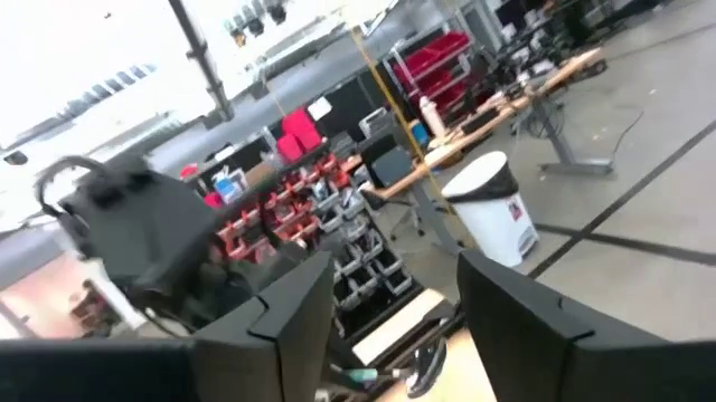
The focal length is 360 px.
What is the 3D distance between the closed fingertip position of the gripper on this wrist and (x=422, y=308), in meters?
0.724

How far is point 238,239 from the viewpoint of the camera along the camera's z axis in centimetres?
224.2

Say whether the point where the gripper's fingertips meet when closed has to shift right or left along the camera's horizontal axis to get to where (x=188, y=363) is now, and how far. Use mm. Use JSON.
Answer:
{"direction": "left", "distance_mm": 27}

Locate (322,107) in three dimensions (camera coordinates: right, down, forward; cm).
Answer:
(-49.7, -131.0, 493.0)

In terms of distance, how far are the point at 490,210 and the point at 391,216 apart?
6.688 ft

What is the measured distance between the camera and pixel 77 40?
9.715 ft

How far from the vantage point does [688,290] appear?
4.711 feet

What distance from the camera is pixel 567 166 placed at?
2886 millimetres

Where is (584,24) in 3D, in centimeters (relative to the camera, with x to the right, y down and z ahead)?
(346.5, -276.9, 549.9)

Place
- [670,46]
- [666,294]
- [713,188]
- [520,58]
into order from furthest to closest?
1. [670,46]
2. [520,58]
3. [713,188]
4. [666,294]

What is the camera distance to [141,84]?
367.8 cm

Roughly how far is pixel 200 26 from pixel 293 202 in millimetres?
1486

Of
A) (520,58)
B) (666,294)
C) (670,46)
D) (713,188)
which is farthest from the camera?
(670,46)

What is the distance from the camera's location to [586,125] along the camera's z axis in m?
3.423

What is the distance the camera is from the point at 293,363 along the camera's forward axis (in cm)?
6.6

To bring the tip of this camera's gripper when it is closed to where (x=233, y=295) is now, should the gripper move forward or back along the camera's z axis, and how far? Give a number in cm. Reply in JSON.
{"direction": "forward", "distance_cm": 15.8}

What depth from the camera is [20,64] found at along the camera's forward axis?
2.886m

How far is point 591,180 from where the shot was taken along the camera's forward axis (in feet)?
8.470

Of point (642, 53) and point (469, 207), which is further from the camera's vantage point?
point (642, 53)

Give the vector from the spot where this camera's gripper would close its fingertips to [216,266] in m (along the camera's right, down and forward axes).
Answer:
(-0.116, 0.028, 0.156)

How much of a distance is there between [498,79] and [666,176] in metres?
1.383

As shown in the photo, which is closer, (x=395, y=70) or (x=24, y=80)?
(x=24, y=80)

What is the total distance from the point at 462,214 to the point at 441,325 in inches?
63.40

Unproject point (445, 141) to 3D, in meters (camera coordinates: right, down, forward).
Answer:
(0.613, -0.443, 2.559)

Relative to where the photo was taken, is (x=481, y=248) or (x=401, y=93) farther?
(x=401, y=93)

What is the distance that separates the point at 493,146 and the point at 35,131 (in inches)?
193.51

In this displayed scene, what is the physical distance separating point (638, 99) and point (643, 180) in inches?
59.85
